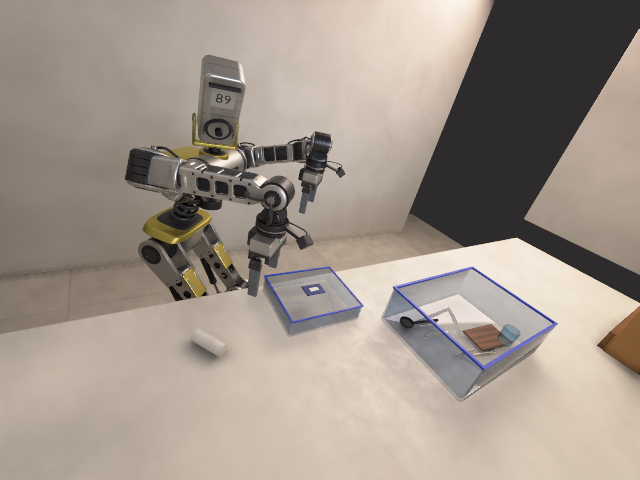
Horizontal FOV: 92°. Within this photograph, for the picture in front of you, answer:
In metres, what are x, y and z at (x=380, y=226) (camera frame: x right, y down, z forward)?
(0.682, -0.152, 3.455)

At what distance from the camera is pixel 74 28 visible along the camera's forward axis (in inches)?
56.51

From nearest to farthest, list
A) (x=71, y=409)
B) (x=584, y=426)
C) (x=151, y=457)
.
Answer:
(x=151, y=457) < (x=71, y=409) < (x=584, y=426)

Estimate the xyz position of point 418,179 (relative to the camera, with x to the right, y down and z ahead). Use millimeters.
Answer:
(1084, -666, 3373)

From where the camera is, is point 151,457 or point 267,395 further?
point 267,395

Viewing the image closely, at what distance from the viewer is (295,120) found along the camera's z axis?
88.74 inches

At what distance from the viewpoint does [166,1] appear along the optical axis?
5.095 ft

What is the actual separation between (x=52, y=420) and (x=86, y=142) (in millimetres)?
1606

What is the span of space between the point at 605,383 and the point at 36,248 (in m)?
2.785

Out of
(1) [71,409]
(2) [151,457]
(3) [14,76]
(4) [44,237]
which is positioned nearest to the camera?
(2) [151,457]

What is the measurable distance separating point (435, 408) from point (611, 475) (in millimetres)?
432

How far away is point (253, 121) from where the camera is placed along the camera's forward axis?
2097 mm

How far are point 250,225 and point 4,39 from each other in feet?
5.328

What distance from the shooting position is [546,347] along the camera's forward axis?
3.670 ft

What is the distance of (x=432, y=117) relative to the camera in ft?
9.791

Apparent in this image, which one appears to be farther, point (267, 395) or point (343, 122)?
point (343, 122)

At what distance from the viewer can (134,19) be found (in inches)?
60.07

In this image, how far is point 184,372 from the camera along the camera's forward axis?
72.1cm

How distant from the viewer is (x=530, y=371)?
990 millimetres

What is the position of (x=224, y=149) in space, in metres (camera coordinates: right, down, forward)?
(-0.366, -0.346, 1.173)

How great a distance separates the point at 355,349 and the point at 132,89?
177.3 centimetres

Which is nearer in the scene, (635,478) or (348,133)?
(635,478)

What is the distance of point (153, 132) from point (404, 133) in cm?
212.2
